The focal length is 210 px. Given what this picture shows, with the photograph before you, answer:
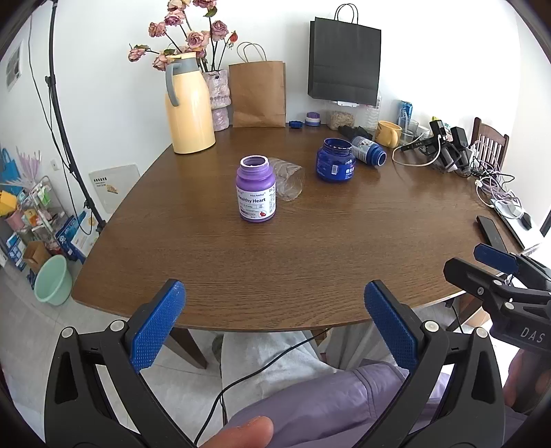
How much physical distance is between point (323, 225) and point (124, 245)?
0.353 meters

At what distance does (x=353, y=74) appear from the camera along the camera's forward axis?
0.582m

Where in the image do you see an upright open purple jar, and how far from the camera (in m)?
(257,189), 0.309 m

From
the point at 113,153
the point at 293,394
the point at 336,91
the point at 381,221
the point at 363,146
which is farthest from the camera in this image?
the point at 113,153

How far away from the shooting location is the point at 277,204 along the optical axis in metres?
0.392

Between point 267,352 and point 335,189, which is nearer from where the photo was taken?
point 267,352

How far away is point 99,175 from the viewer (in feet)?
2.966

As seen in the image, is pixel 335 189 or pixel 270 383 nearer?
pixel 270 383

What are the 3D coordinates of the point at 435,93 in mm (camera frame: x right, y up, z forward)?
(765, 605, 651)

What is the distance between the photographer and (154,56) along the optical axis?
56.6 cm

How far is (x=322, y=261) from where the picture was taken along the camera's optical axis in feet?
0.962

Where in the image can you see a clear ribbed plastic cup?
(288, 179)

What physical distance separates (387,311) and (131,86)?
3.551 ft

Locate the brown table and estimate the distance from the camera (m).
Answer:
(310, 247), 0.313 m

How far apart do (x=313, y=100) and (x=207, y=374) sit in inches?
49.16

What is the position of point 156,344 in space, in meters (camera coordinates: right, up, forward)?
(-0.049, -0.052, 0.068)

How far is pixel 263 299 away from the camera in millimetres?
249

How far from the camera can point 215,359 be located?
78.3cm

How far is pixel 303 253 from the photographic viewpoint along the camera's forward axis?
0.997 feet

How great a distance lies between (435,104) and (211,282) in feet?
3.791
